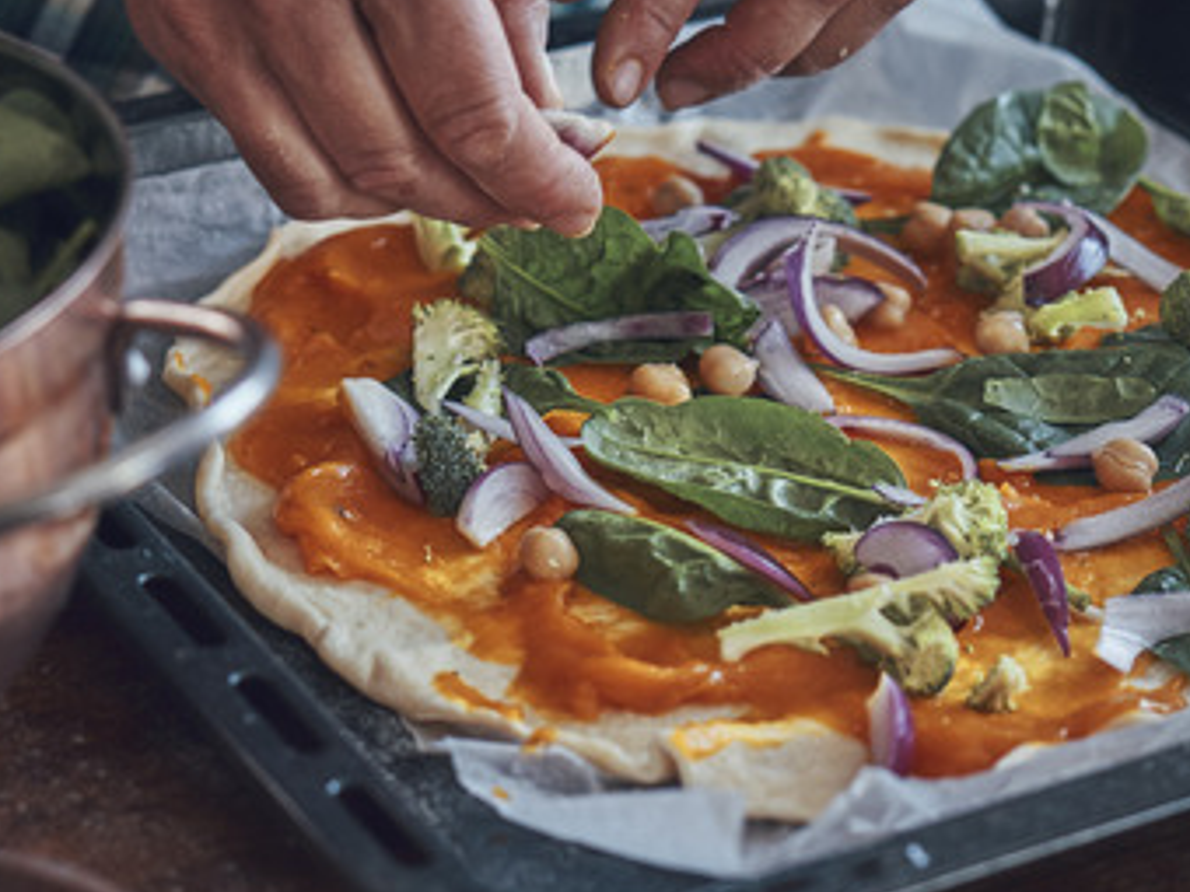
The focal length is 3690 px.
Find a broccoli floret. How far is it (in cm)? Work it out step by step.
Position in the image: (880, 624)
Endpoints: (719, 641), (999, 589)
Apparent size = sqrt((999 - 719)^2 + (641 - 589)^2) = 285 px
Real size ≈ 6.0 cm
Distance = focal length * real size / apparent size = 3690 * 6.0 / 285 = 77.7 cm
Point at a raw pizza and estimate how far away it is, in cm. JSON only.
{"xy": [869, 452], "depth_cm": 83.9}
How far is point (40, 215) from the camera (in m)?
0.709
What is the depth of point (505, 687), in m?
0.778
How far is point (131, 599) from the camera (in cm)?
75.7
